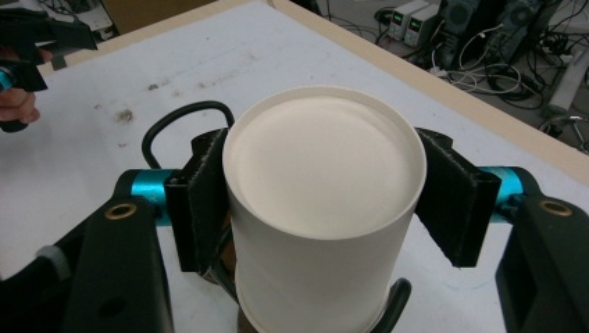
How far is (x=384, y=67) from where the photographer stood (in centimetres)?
48.6

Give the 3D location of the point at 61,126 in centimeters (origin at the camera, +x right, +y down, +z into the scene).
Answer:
(-30.7, -5.2, 39.6)

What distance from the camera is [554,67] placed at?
1571 millimetres

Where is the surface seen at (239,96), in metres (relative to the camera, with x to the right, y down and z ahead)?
(-0.077, -0.098, 0.425)

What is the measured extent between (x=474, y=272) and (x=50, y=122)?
0.527 m

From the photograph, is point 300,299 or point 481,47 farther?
point 481,47

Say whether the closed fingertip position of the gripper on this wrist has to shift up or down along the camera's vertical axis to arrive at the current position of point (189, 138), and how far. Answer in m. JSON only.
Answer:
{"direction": "up", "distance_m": 0.041}

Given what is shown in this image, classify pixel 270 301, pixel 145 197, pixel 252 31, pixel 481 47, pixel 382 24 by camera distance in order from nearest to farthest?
pixel 145 197
pixel 270 301
pixel 252 31
pixel 481 47
pixel 382 24

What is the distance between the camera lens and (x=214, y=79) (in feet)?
1.479

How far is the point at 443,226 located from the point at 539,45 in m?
2.114

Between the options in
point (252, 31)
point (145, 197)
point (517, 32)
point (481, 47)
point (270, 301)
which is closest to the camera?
point (145, 197)

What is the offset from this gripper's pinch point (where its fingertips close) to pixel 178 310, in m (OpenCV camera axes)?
(-0.106, 0.114, 0.139)

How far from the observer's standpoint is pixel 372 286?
9.3cm

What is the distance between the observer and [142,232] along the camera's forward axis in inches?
2.38

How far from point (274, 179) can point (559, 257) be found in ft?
0.207

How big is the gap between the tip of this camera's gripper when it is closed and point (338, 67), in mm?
391

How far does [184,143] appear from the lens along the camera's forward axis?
0.371 m

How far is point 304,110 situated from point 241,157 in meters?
0.027

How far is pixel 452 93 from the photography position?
0.438m

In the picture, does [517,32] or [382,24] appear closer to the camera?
[517,32]

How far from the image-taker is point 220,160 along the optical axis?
3.66 inches

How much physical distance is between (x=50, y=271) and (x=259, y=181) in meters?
0.050

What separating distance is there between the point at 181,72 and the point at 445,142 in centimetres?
45.1

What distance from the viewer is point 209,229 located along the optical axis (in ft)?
0.276

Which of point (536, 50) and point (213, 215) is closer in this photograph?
point (213, 215)

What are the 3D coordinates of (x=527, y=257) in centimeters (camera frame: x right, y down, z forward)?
(4.8, 1.9, 6.1)

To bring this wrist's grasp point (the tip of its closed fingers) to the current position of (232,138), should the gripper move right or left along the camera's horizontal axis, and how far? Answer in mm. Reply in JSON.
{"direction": "left", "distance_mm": 27}
